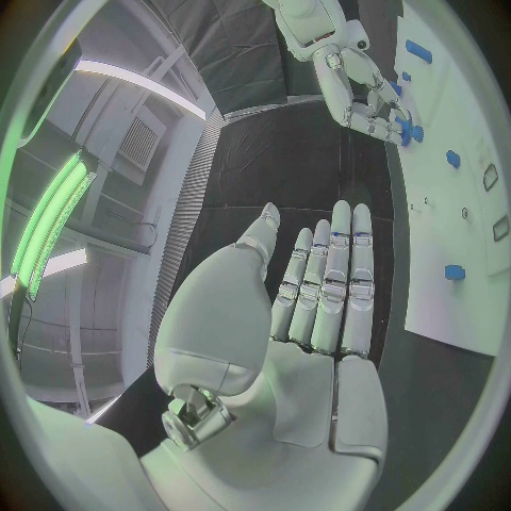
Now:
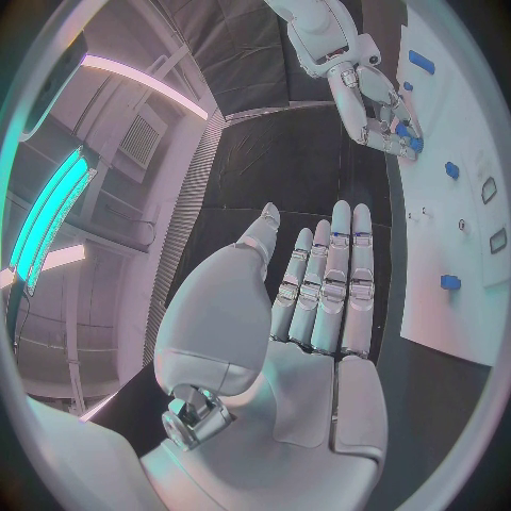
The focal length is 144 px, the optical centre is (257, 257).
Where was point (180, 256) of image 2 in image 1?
[182, 256]
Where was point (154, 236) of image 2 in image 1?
[156, 238]
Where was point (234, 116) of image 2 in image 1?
[233, 114]
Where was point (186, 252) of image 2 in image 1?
[188, 253]
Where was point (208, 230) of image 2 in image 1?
[209, 230]
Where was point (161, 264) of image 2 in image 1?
[163, 265]
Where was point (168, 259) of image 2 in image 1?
[170, 260]
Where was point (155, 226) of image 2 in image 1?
[157, 227]
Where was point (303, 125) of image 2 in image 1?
[302, 120]
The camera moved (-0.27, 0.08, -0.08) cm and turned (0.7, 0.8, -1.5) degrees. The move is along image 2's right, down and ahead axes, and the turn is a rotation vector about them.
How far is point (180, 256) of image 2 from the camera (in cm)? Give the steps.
Same point in image 1: (182, 256)
Lens distortion: too large to triangulate
Depth by eye ~ 107.3 cm
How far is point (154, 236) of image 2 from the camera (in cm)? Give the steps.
Same point in image 1: (156, 238)
Lens distortion: too large to triangulate
Depth by eye ~ 135.3 cm
